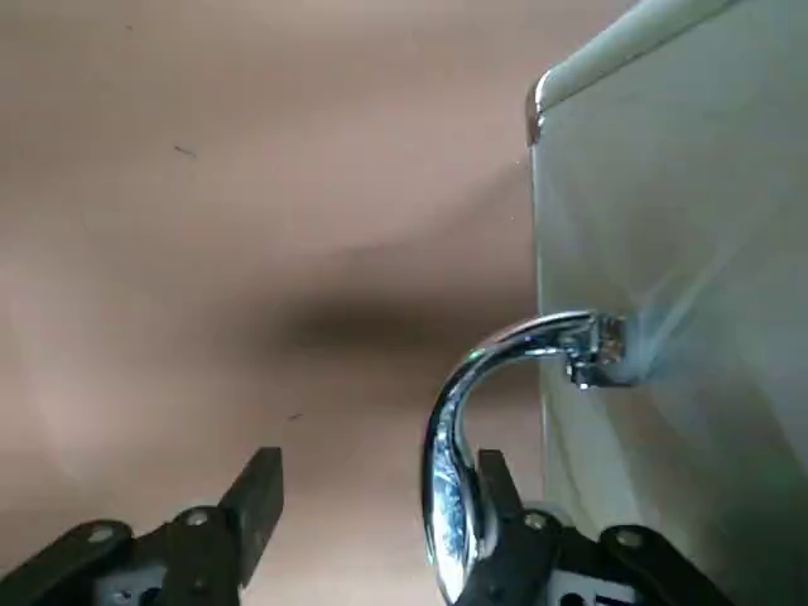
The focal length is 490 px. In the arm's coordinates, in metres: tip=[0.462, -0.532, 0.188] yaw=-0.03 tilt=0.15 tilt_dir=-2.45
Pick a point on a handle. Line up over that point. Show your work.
Handle: pixel (447, 470)
Spot straight below the gripper: (428, 323)
Error right in the image ≈ 0.023 m
Error up in the image ≈ 0.014 m, ignoring height (the point only appears below the landing spot because of the viewpoint)
Image right, in the arm's axes = (cos(yaw), sin(yaw)) = (cos(-0.03), sin(-0.03)) = (1.000, -0.030)
Image up, in the arm's axes = (-sin(yaw), cos(yaw)) = (0.030, 1.000)
Move = error right × image right + error up × image up = 0.023 × (1.000, -0.030) + 0.014 × (0.030, 1.000) = (0.023, 0.013) m
New position = tip + move = (0.462, -0.532) + (0.023, 0.013) = (0.485, -0.519) m
Length of the move = √(0.023² + 0.013²) = 0.026 m
Lined up before moving (within 0.02 m)? 0.026 ≥ 0.02, so no
